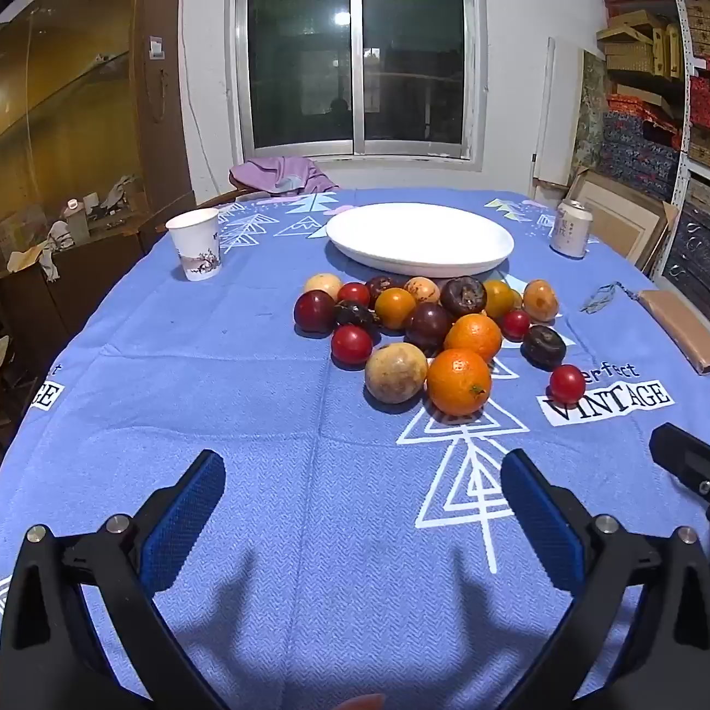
### If a vertical line swept across the image from left to right, which would it hit last: the tan round fruit seen at 395,371 or the paper cup?
the tan round fruit

### Which way would a fan aimed from the small red fruit seen at 350,343 at the paper cup push the air, left or right as seen by the camera?
left

